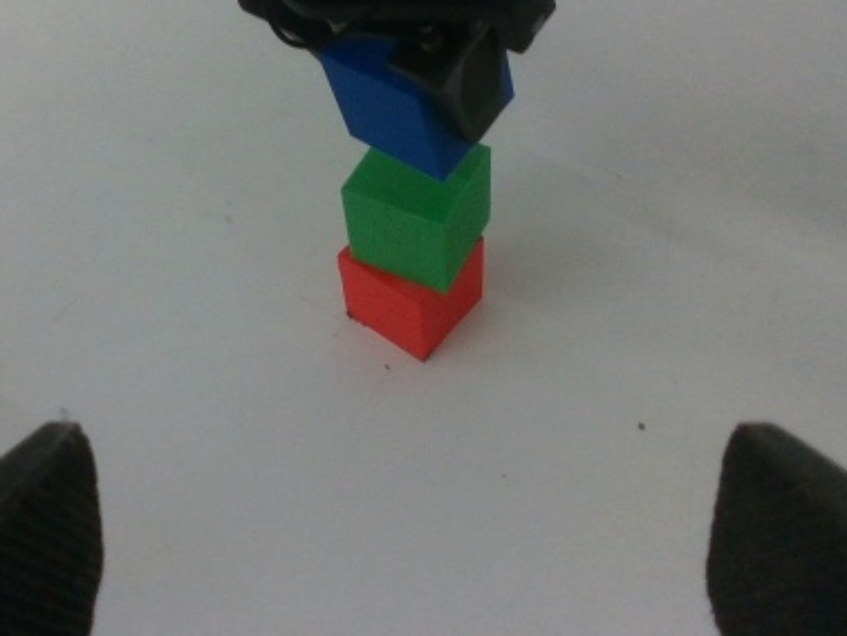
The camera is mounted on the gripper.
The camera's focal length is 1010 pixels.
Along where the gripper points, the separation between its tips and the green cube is 29.8 cm.
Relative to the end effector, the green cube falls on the right.
